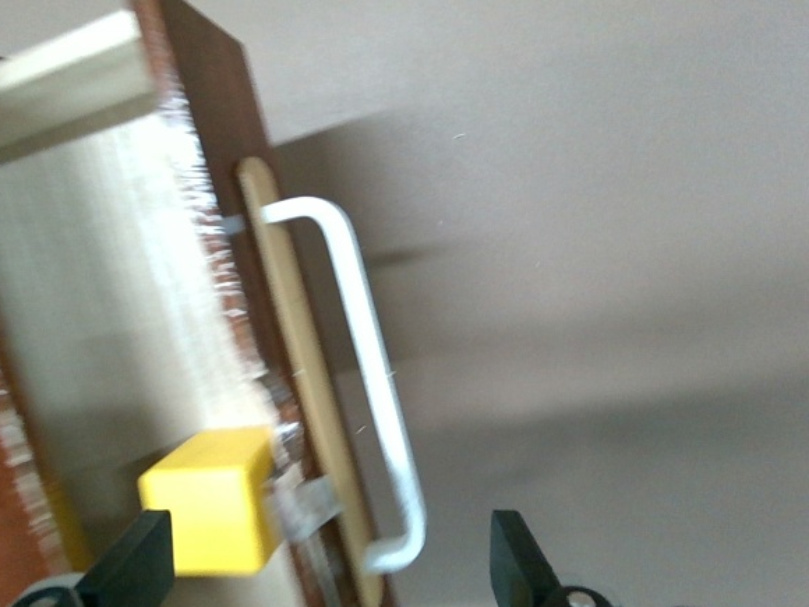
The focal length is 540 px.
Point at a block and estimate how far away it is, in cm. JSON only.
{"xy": [209, 480], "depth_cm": 19.8}
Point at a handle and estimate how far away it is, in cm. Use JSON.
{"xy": [388, 556], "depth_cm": 23.9}
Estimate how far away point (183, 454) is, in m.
0.22
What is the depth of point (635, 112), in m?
0.32
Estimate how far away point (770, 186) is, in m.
0.31
